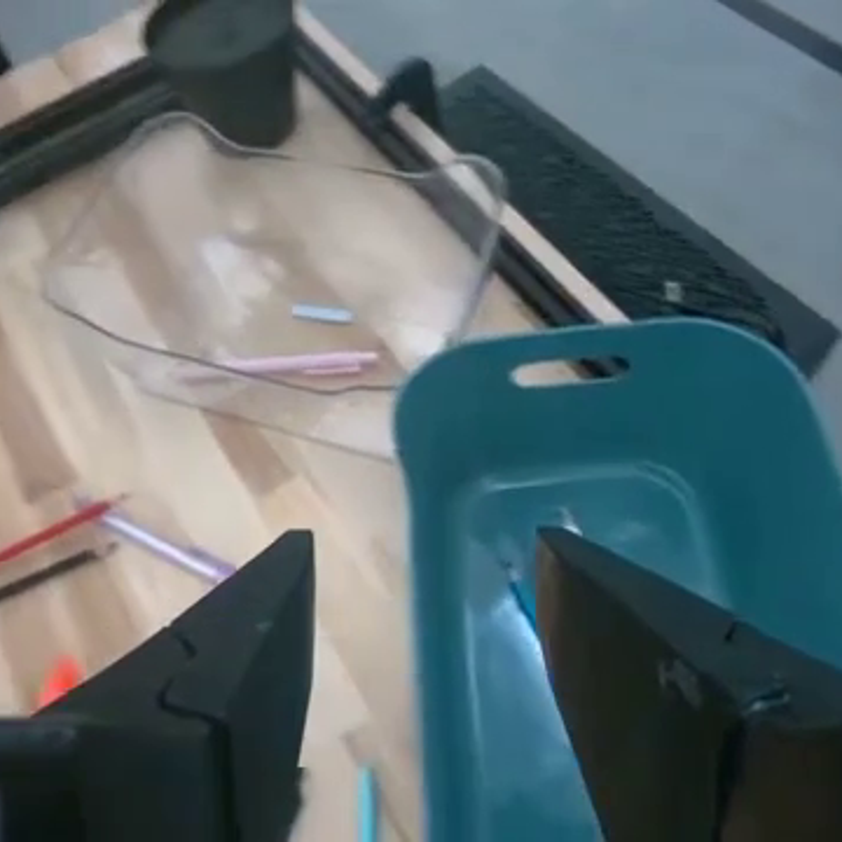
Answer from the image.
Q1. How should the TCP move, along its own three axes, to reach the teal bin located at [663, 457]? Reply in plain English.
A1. Measured from the fingertips in gripper coordinates, the teal bin located at [663, 457] lies 16.6 centimetres right, 11.2 centimetres down and 30.0 centimetres forward.

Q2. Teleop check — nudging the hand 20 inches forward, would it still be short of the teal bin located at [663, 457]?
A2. no

